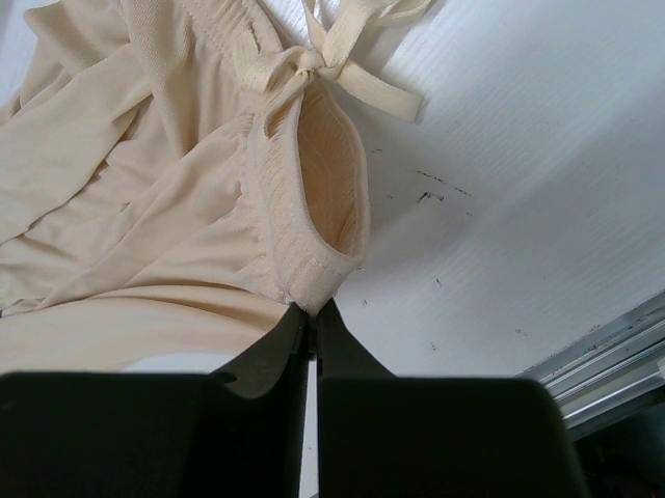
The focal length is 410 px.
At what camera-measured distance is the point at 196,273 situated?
282 millimetres

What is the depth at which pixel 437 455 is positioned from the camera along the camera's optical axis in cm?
2.9

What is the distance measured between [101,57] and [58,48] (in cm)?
2.4

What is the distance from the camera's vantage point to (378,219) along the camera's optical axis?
249mm

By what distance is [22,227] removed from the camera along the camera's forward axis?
328 millimetres

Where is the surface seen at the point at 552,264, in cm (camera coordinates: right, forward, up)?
(12.5, 23.0, -0.5)

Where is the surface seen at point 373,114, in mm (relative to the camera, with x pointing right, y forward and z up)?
(23, 225, 78)

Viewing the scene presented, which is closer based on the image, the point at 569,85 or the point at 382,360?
the point at 569,85

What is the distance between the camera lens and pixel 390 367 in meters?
0.29

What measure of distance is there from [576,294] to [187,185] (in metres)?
0.24

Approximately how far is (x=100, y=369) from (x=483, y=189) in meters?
0.35

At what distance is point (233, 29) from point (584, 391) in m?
0.31

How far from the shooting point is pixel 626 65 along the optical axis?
18.4 centimetres

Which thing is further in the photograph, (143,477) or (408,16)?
(408,16)

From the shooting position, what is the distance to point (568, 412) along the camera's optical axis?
269mm

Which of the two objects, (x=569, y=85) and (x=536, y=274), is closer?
(x=569, y=85)

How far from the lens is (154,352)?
0.34m

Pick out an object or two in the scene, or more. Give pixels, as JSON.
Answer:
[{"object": "waistband", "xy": [312, 187]}]
